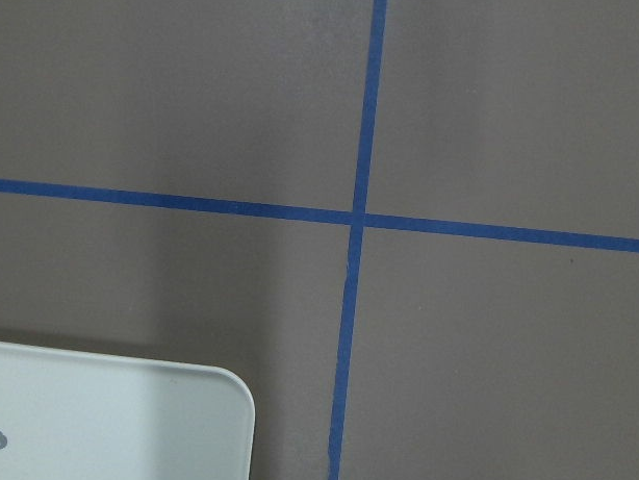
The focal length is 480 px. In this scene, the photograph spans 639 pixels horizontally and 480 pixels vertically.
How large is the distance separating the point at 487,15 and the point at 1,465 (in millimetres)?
505

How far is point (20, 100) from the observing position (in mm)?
364

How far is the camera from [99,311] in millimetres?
367

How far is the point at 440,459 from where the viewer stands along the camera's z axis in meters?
0.368

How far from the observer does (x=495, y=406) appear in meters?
0.366

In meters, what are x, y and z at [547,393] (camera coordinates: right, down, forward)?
(0.174, 0.117, 0.365)

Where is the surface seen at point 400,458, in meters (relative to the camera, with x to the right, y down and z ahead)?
(0.062, 0.168, 0.368)

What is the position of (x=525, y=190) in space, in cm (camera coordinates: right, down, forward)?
(15.4, -3.8, 36.1)

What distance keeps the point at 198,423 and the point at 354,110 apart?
0.868 feet

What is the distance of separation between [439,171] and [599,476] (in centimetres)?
26.5

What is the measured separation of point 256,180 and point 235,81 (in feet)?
0.248

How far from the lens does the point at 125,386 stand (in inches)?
14.35

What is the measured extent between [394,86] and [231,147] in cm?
13.1

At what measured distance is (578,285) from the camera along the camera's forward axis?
1.189 feet

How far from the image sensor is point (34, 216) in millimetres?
366

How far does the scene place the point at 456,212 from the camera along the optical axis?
1.188 ft

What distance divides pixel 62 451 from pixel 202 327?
0.472ft

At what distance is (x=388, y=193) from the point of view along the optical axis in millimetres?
362
